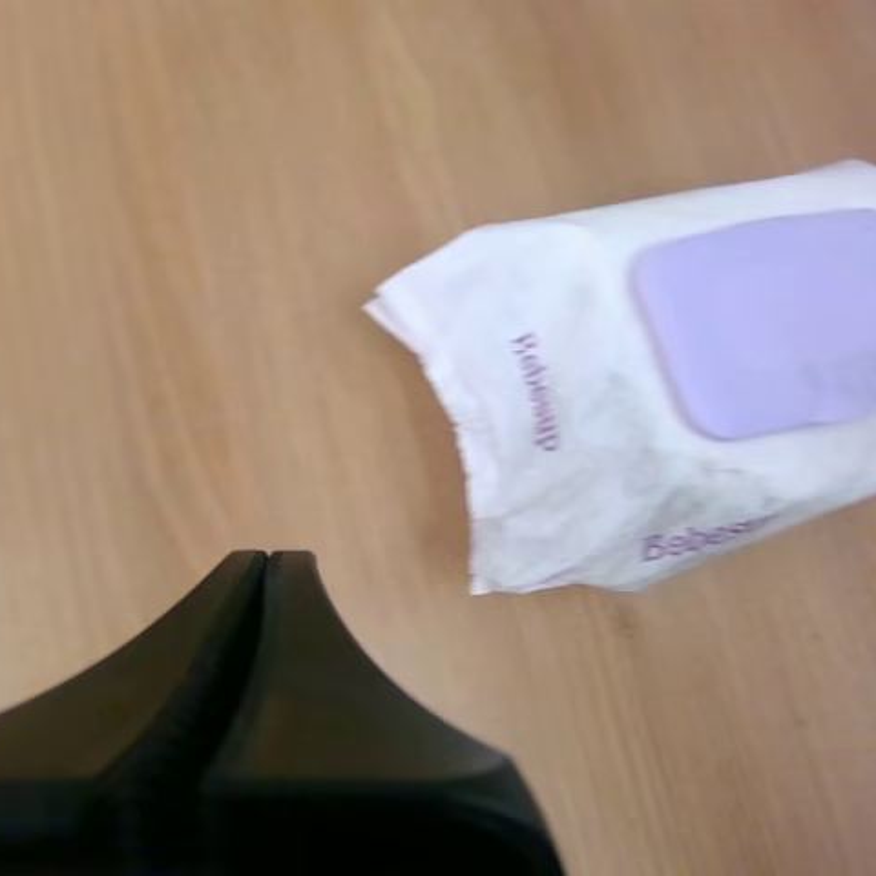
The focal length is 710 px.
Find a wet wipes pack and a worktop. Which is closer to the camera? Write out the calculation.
Wet wipes pack: at (564, 438), depth ~ 23.0 cm
Worktop: at (19, 272), depth ~ 26.4 cm
Compare the depths: 23.0 < 26.4
Closer to the camera: wet wipes pack
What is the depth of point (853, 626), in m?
0.282
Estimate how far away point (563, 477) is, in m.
0.228
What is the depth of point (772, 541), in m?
0.287
